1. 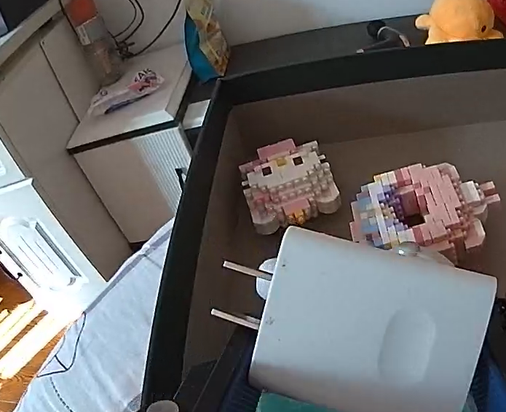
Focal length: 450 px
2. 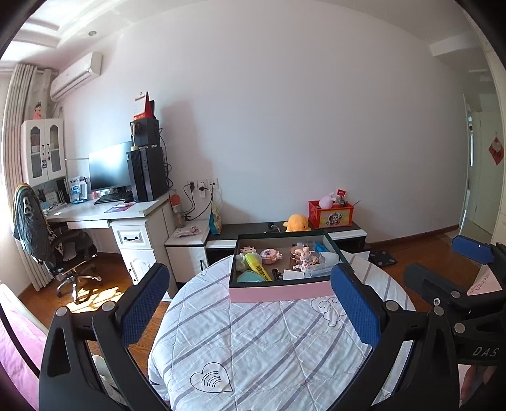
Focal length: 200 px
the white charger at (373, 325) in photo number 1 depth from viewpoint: 3.6 inches
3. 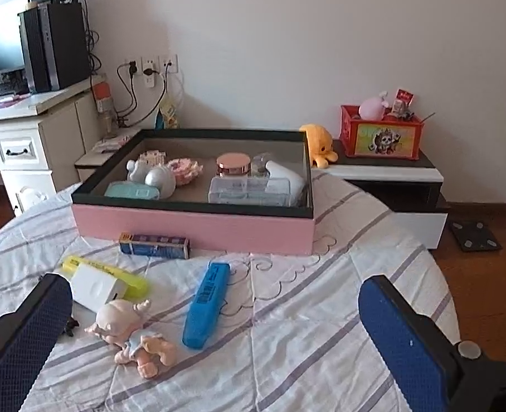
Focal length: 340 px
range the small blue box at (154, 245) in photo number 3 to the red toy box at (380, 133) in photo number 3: 46.3 inches
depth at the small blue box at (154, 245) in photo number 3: 14.3 inches
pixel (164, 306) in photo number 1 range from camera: 5.7 inches
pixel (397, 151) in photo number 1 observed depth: 9.4 inches
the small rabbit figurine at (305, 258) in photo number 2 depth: 17.3 inches
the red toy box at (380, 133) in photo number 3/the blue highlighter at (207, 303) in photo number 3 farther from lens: The red toy box
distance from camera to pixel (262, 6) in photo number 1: 45.0 inches
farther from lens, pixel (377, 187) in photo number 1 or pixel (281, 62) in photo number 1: Pixel (281, 62) in photo number 1
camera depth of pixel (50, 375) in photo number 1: 8.1 inches
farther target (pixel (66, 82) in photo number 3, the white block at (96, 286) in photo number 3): Pixel (66, 82) in photo number 3
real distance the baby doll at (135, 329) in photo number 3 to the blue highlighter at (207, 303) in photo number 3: 2.7 inches
